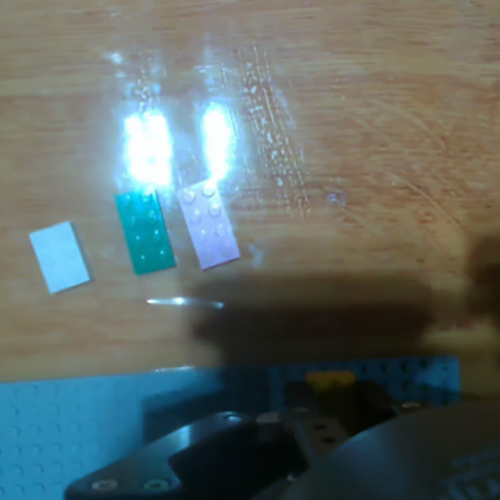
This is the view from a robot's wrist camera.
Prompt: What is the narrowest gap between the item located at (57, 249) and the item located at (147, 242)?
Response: 1.7 cm

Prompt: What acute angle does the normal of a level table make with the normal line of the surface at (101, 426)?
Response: 1°

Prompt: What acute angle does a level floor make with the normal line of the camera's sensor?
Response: 85°

